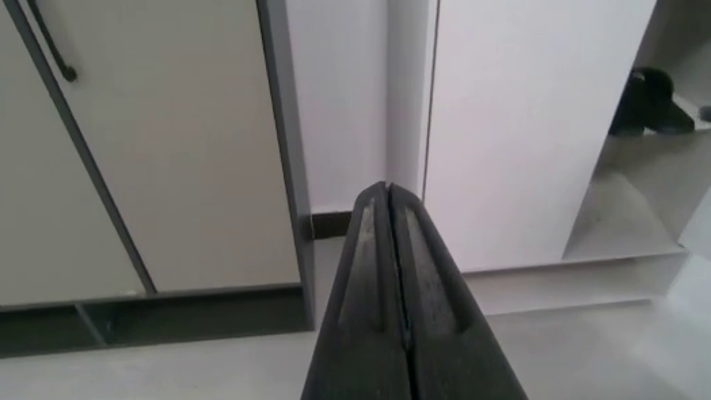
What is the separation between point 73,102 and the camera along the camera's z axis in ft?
1.558

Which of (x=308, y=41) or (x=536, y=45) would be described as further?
(x=308, y=41)

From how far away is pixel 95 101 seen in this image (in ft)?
1.567

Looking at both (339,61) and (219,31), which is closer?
(219,31)

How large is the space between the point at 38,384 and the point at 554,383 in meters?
0.802

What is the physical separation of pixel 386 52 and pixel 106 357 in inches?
26.57

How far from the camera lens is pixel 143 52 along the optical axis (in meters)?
0.454

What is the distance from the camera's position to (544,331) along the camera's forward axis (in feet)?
2.431

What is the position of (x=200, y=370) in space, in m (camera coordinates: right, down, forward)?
(-0.247, 0.272, 0.689)

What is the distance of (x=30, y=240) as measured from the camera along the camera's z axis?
568mm

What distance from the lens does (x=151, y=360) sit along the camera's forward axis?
0.704 m

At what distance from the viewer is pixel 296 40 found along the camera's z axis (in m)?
0.707

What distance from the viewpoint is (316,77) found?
2.426ft

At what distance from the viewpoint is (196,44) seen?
1.490ft

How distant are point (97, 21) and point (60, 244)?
0.305m

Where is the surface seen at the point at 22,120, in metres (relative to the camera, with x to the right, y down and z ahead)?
(-0.360, -0.087, 0.476)

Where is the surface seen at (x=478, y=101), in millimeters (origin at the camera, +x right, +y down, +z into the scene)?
(140, -113, 513)

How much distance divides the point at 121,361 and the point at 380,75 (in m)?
0.632

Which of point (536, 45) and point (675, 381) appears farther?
point (675, 381)

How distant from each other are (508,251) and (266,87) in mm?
417

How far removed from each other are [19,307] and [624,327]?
960 mm
